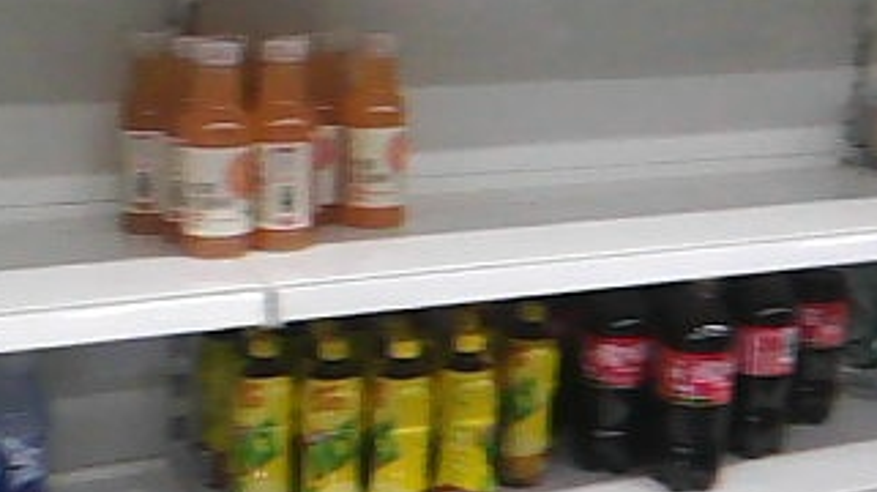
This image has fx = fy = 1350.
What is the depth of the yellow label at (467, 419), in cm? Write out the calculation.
Real span ≈ 12.1 cm
Edges: (465, 490), (469, 372)
Apparent span = √((469 - 465)² + (490 - 372)²) = 118 px
Depth = focal length × real span / apparent span = 1350 × 12.1 / 118 = 138.4 cm
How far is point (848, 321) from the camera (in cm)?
159.8
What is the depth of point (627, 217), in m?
1.43
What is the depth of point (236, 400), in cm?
130.0
